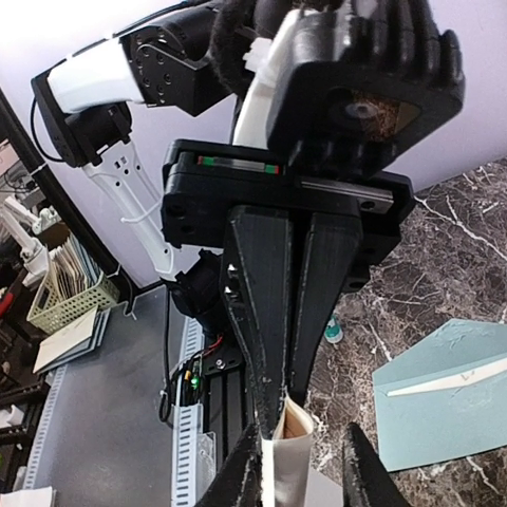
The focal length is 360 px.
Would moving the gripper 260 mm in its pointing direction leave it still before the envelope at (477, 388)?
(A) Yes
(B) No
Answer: B
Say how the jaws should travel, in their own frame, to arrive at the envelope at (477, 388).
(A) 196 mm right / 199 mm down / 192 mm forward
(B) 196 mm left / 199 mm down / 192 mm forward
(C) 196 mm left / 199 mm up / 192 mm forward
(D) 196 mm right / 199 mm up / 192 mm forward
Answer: A
